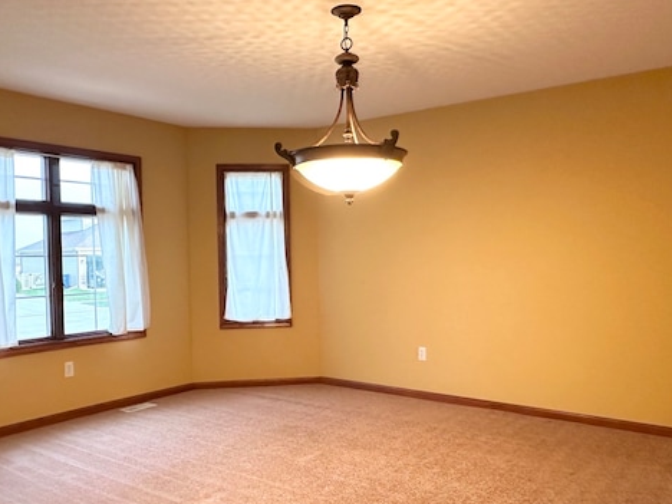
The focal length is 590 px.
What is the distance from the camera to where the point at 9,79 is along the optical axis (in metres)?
4.04

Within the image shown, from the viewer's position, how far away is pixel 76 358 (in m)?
4.72

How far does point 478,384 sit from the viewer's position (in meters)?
4.99

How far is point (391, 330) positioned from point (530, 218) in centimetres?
158

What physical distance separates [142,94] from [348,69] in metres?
2.10

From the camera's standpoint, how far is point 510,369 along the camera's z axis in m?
4.84

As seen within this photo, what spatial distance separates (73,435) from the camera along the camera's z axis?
4.20 metres

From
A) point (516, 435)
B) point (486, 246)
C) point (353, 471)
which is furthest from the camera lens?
point (486, 246)

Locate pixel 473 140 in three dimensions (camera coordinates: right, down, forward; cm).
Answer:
(113, -92, 502)

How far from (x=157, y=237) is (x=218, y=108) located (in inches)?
52.5

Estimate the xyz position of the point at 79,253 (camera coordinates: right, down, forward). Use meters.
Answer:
(-2.13, 0.01, 4.83)

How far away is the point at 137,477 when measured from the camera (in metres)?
3.42

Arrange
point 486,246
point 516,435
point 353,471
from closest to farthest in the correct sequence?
point 353,471
point 516,435
point 486,246

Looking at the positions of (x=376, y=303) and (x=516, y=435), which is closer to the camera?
(x=516, y=435)

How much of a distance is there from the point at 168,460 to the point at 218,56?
2560 mm

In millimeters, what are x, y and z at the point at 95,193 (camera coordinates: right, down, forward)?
(-2000, -489, 4866)

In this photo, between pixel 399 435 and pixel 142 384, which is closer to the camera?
pixel 399 435

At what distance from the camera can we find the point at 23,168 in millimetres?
4491

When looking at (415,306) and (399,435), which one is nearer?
(399,435)

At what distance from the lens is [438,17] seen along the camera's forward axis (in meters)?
3.23

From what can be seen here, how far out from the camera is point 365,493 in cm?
322

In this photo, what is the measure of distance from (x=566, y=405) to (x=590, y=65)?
2.46m

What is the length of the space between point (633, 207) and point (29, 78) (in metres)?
4.30
